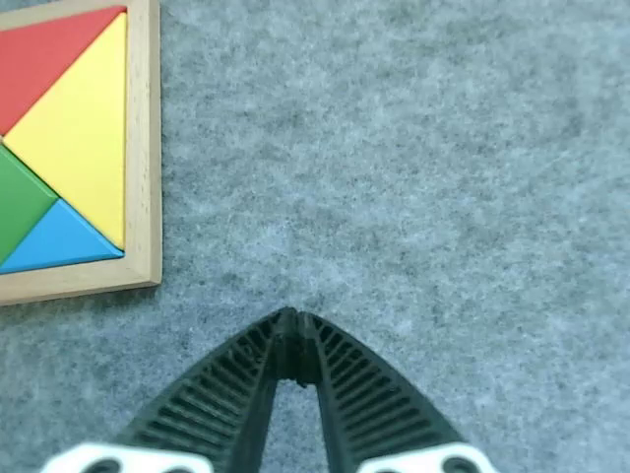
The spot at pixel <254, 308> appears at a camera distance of 14.7 centimeters.
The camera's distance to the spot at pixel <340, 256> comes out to 14.7 centimeters.
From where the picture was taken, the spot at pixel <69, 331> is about 15.5 centimeters away.
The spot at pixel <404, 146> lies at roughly 15.3 centimeters from the camera.
